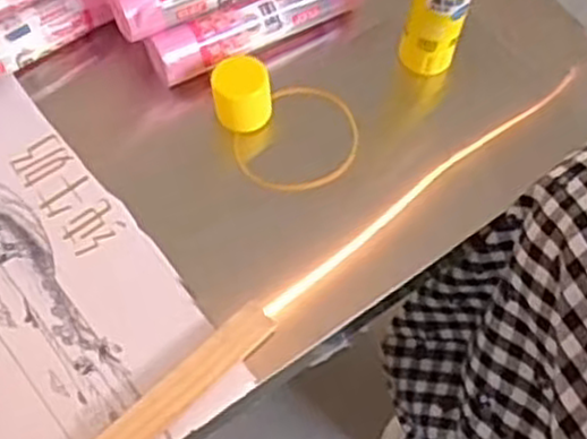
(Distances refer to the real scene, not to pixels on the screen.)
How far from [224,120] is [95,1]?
9.9 centimetres

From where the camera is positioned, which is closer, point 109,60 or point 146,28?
point 146,28

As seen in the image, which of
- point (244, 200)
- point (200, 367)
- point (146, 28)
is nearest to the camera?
point (200, 367)

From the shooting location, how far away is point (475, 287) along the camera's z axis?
0.499 m

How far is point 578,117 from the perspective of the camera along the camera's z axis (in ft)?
1.575

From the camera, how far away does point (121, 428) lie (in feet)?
1.235

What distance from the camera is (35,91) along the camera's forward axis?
1.558ft

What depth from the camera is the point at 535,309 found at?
416 mm

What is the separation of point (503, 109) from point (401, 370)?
0.586 feet

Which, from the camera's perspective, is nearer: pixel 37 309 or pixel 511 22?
pixel 37 309

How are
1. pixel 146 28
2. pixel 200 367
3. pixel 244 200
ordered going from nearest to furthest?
pixel 200 367 < pixel 146 28 < pixel 244 200

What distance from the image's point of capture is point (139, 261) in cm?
41.6

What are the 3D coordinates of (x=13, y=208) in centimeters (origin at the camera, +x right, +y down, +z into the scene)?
(-14.3, -0.6, 43.0)

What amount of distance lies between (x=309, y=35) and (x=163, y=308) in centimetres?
18.8

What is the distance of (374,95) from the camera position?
495mm

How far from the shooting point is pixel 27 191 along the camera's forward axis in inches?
17.10

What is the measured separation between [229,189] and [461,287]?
0.485ft

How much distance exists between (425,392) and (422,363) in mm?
19

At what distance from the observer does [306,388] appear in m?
0.866

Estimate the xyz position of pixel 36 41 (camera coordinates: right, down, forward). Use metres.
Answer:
(-0.138, -0.096, 0.456)

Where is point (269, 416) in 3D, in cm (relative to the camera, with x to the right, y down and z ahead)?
(-2.4, 19.6, 84.4)

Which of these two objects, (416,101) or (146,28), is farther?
(416,101)

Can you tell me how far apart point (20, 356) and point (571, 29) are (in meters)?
0.349
